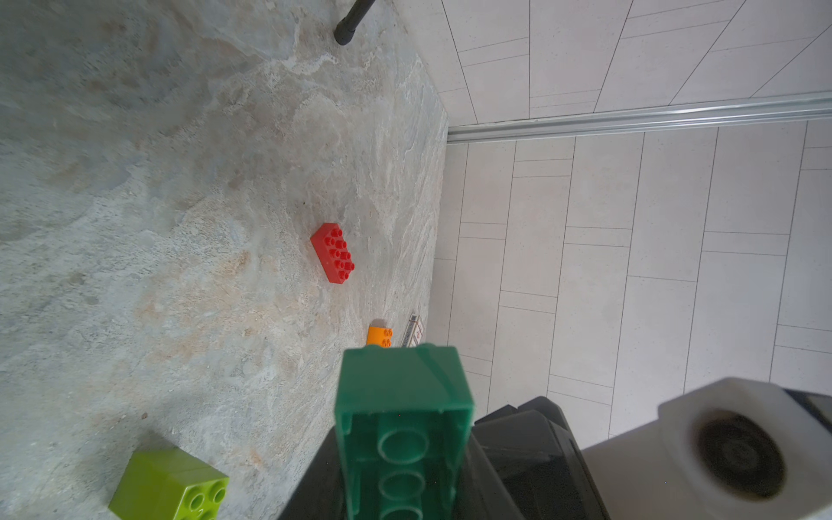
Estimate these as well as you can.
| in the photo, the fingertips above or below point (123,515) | above |
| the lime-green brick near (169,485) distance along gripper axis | 4.1 cm |
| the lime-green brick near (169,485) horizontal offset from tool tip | left by 14.3 cm |
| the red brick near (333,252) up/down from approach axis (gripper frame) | down by 4.1 cm |
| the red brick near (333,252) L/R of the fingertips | left |
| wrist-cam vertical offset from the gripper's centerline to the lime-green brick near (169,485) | down by 9.9 cm |
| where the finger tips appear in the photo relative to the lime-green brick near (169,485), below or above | above |
